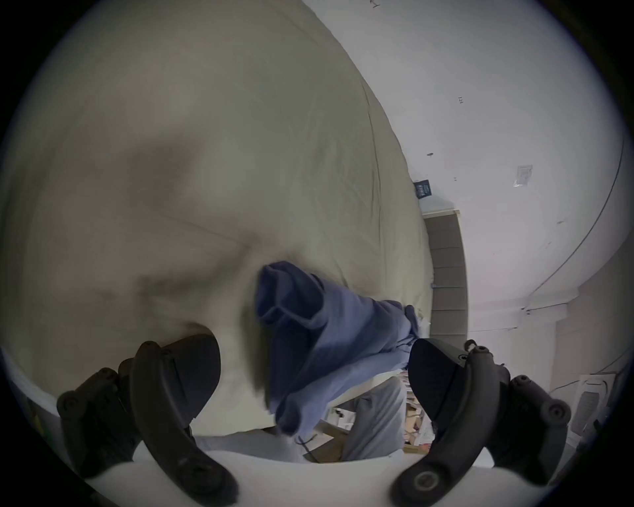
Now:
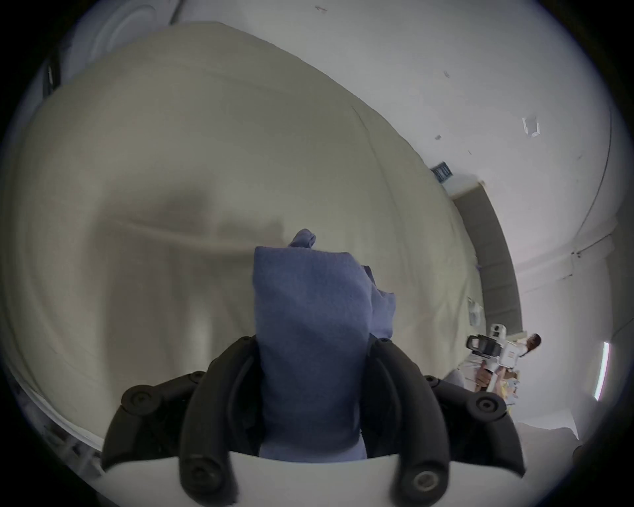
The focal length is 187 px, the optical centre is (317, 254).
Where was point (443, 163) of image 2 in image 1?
[426, 181]
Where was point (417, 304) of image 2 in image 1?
[377, 266]
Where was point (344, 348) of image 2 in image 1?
moved
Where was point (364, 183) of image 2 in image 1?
[351, 119]
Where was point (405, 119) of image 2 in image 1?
[405, 124]
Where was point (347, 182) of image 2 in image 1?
[335, 103]
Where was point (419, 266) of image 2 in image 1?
[386, 232]
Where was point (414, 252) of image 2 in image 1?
[384, 214]
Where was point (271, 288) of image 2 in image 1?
moved
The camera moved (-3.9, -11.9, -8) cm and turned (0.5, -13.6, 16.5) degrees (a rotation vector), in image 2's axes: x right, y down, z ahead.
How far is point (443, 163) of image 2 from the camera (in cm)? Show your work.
In image 1: (426, 181)
Lens distortion: too large to triangulate
Depth ≈ 105.3 cm
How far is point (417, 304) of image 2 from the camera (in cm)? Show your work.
In image 1: (377, 266)
Lens distortion: too large to triangulate
Depth ≈ 34.4 cm
